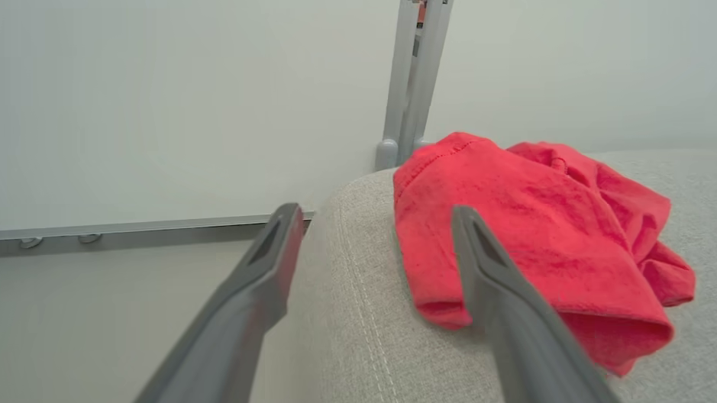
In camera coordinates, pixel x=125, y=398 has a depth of 50.6 cm.
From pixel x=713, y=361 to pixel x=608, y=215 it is 10.8 cm.
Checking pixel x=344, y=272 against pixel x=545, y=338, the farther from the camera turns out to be pixel x=344, y=272.
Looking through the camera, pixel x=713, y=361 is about 20.8 cm away.
